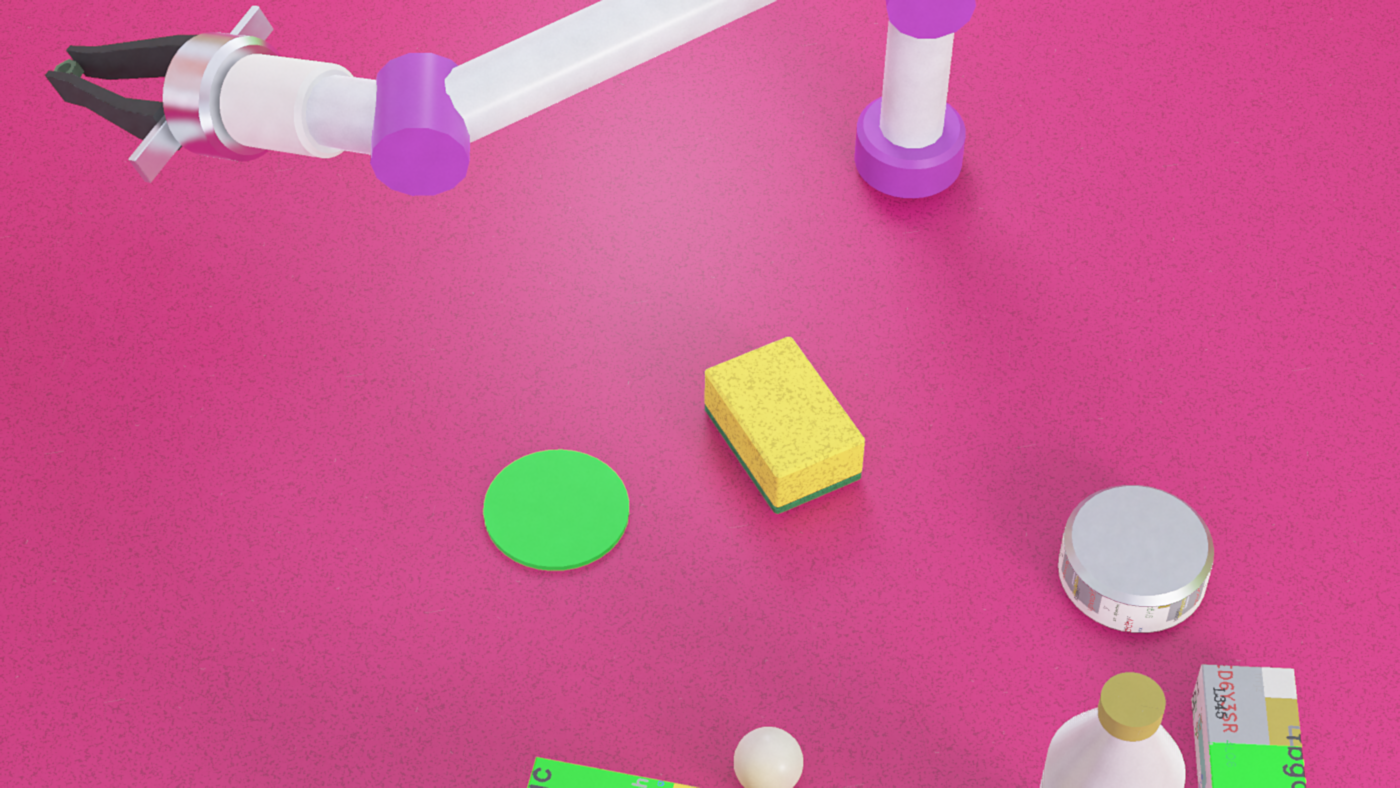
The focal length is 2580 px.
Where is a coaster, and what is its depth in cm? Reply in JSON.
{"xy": [556, 510], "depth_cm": 151.2}
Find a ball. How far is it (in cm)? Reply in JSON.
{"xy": [768, 759], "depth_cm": 137.0}
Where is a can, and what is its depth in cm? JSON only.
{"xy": [1135, 558], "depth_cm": 145.5}
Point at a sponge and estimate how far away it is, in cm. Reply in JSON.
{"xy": [783, 425], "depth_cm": 150.9}
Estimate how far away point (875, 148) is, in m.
1.66
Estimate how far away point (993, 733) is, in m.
1.42
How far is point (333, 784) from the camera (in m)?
1.40
